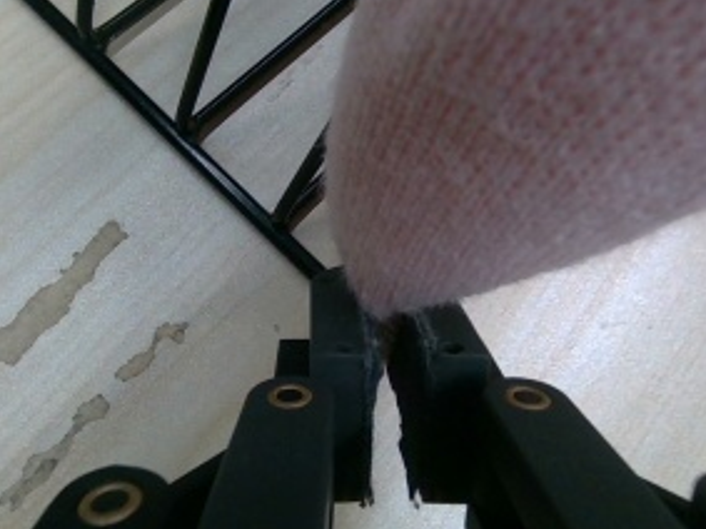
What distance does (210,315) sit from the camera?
12.4 centimetres

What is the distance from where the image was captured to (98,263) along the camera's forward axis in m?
0.122

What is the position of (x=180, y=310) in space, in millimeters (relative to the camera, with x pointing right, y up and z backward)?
(-40, -11, -123)

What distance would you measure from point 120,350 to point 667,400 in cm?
13.4

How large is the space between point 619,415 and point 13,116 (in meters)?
0.165

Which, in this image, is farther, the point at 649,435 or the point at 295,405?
the point at 649,435

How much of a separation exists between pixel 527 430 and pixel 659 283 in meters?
0.100

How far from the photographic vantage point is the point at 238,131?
135 millimetres

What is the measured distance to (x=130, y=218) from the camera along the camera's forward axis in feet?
0.411

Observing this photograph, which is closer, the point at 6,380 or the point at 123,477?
the point at 123,477

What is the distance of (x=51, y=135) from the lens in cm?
12.6

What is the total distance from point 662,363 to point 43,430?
0.489ft

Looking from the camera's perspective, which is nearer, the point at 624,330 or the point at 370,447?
the point at 370,447

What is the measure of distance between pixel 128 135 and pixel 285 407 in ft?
0.294

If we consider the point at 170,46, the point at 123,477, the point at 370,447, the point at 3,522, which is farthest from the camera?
the point at 170,46

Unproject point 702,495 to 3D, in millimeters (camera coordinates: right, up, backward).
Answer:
(36, -24, -57)

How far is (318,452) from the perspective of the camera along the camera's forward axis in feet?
0.202

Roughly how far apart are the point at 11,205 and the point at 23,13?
5.0 centimetres

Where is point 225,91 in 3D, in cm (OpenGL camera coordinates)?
(-3.2, 4.3, -13.4)

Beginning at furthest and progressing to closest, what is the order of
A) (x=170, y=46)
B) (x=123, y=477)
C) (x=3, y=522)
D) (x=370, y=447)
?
(x=170, y=46)
(x=3, y=522)
(x=370, y=447)
(x=123, y=477)

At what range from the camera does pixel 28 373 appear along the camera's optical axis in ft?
0.375

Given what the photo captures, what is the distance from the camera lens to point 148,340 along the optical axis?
120 millimetres

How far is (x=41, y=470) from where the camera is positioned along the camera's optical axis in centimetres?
11.1
